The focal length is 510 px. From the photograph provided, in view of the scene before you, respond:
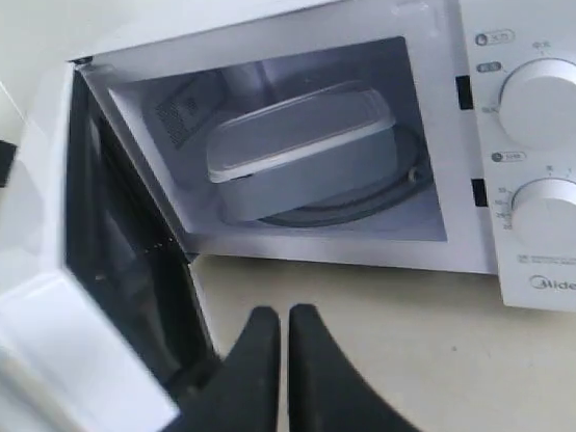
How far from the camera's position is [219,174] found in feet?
1.525

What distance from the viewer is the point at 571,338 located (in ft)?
1.208

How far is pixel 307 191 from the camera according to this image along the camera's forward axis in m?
0.481

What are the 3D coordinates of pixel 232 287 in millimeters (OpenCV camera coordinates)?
(-58, 75, 539)

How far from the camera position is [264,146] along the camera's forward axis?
48.3 cm

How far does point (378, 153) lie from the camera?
1.540ft

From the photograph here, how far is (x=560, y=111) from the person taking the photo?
0.872ft

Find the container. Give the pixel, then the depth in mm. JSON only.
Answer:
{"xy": [303, 144], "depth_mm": 462}

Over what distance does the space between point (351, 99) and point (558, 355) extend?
0.948 ft

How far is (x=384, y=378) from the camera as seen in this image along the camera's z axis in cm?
39.1

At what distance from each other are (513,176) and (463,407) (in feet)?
0.526

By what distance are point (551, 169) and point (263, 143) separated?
26.3 centimetres

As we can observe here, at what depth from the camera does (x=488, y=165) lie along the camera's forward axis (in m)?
0.314

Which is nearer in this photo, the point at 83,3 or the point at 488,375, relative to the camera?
the point at 488,375

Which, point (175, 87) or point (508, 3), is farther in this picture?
point (175, 87)

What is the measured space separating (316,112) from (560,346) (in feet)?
0.961

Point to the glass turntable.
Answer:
(370, 197)

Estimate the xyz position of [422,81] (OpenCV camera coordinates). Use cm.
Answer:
(8.5, -8.6, 32.5)

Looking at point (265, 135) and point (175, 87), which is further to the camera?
point (175, 87)
